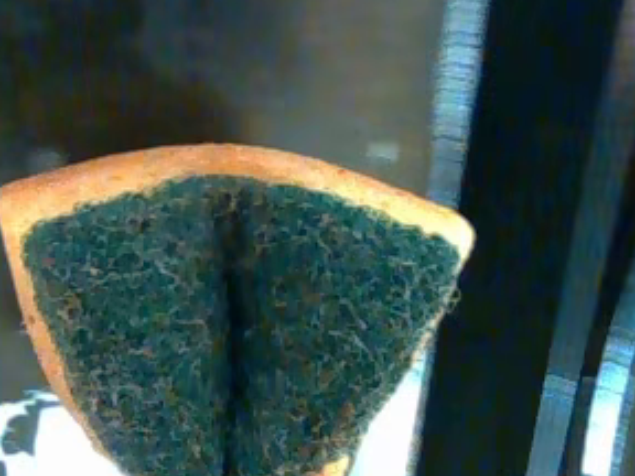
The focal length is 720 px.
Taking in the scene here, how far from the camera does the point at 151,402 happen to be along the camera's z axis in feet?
0.257

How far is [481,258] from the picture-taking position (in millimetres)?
161

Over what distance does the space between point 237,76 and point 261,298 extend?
2.46 inches

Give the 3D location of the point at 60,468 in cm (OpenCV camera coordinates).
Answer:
(-5.4, 4.8, 14.4)

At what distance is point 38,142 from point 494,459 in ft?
0.417

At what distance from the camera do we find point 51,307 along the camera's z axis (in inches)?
3.09

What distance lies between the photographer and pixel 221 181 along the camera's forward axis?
0.086 metres

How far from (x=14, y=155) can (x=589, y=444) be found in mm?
148

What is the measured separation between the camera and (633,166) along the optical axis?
6.84 inches

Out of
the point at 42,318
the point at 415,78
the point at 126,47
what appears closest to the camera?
the point at 42,318

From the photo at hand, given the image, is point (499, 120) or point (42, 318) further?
point (499, 120)

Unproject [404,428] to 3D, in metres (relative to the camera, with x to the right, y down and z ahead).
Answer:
(0.019, 0.044, 0.169)

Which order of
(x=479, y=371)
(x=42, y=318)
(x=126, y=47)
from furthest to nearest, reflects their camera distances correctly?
(x=479, y=371) > (x=126, y=47) > (x=42, y=318)

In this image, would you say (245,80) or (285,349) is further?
(245,80)

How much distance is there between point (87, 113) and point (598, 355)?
0.410 ft

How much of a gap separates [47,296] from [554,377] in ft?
0.435

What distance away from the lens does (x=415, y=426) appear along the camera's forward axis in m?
0.170

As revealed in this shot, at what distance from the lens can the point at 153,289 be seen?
0.264 ft

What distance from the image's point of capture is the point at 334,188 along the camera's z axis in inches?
3.51

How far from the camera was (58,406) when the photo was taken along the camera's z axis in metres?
0.140

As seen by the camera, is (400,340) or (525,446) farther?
(525,446)

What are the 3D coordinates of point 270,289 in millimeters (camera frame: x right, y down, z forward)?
(-6, 6, 85)

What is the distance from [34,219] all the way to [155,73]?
5.5 cm
